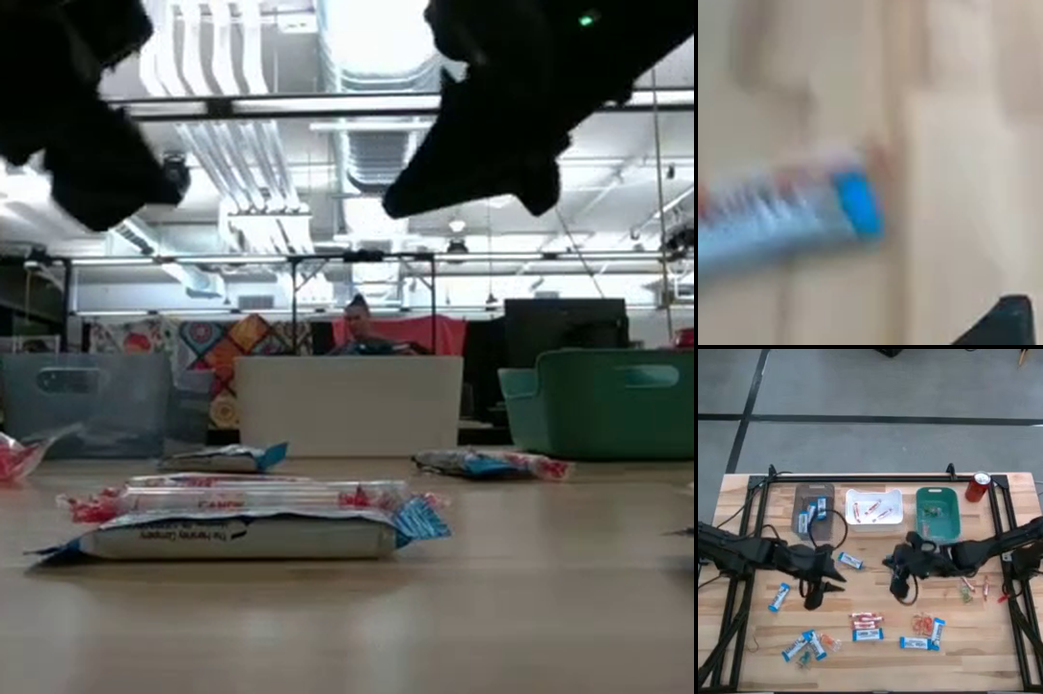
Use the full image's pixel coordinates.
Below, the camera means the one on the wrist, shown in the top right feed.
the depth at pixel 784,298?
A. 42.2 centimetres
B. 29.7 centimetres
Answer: B.
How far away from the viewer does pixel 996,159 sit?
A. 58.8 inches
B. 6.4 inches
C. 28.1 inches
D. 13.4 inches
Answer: D.
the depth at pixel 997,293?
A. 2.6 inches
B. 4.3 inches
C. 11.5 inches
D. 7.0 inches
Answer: C.
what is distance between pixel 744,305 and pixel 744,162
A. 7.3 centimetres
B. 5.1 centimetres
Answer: A.
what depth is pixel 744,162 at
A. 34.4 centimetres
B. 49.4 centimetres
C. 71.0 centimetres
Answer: A.
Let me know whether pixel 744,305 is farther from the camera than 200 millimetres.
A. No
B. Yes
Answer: B.
